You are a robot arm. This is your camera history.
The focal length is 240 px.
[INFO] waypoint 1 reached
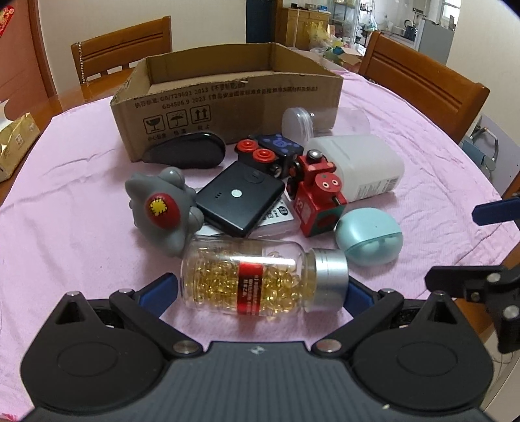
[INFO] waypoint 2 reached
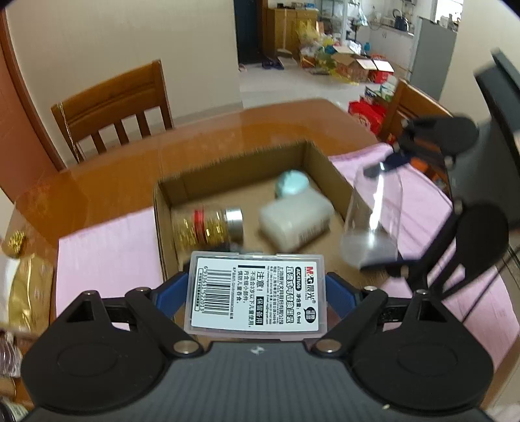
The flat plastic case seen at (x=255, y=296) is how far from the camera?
around 5.2 inches
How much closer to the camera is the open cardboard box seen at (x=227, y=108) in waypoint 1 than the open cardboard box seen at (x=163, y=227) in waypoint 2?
2.7 inches
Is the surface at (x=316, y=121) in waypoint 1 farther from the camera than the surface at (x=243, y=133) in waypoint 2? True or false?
false
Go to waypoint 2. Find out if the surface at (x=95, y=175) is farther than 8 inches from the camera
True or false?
true
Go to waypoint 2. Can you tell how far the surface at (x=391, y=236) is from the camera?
around 6.8 inches
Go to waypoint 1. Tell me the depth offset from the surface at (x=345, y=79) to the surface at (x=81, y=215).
around -9.7 inches
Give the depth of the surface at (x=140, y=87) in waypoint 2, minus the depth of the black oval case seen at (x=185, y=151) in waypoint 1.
15.5 inches
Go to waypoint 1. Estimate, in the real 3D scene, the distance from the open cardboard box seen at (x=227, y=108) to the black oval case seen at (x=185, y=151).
around 2.4 inches
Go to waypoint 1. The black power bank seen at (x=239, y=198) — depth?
around 6.9 inches
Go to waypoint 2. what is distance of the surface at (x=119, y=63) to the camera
around 52.6 inches
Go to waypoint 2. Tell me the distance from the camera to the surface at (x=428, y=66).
around 51.3 inches
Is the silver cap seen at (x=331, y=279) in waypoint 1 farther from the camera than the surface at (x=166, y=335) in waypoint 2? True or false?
true
